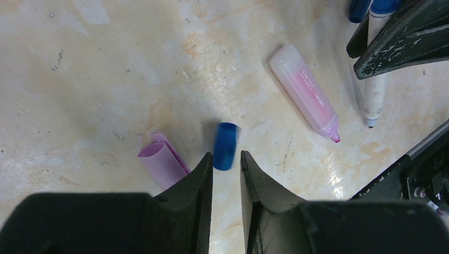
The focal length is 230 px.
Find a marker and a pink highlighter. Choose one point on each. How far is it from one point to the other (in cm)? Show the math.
Marker: at (373, 107), depth ≈ 20.0 cm
Pink highlighter: at (289, 66), depth ≈ 16.5 cm
Gap across the image ≈ 8.8 cm
Depth gap = 20.0 - 16.5 = 3.5 cm
Distance = sqrt(gap across the image^2 + depth gap^2) = sqrt(8.8^2 + 3.5^2) = 9.5 cm
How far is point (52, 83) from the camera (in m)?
0.12
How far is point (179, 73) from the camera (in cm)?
14.8
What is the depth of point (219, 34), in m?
0.15
